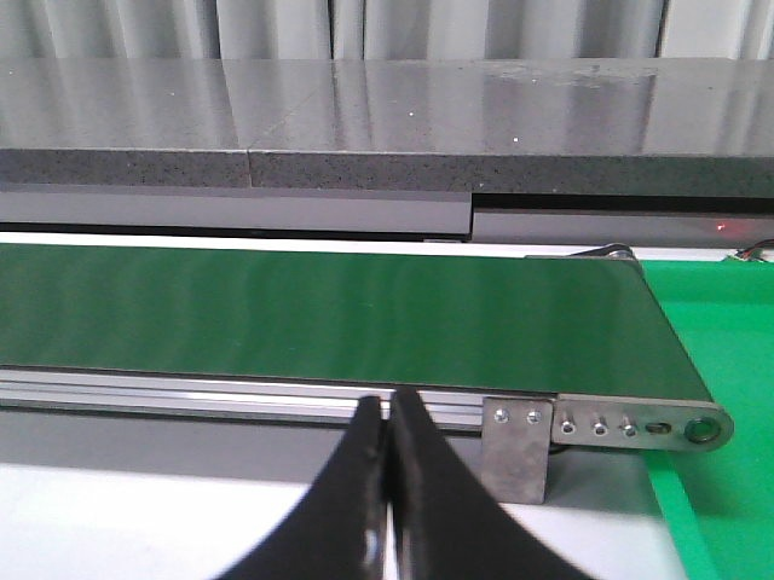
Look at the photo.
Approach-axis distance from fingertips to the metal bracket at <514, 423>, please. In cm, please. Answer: About 14.4 cm along the axis.
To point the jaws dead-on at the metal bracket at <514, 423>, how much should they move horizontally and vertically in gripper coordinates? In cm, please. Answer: It's 6.1 cm right and 9.6 cm down.
